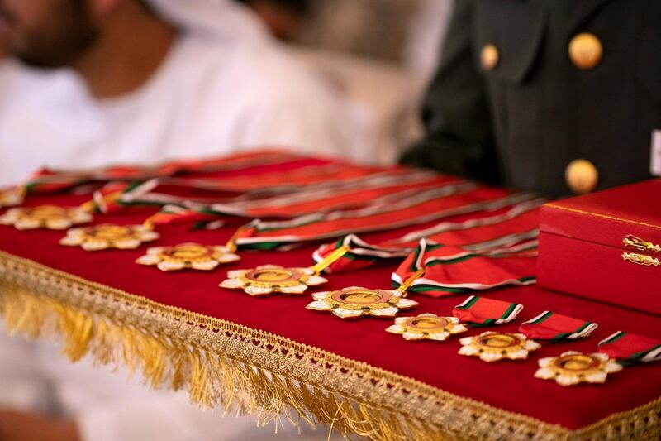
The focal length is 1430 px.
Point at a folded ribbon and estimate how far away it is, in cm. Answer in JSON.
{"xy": [486, 311], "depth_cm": 74.7}
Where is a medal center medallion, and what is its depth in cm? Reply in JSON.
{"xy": [273, 275], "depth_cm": 81.0}
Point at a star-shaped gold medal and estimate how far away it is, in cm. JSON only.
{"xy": [360, 302], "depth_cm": 76.4}
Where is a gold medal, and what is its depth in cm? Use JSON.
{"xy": [279, 277], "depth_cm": 80.6}
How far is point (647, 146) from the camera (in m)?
0.942
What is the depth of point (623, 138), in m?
0.953
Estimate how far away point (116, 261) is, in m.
0.857
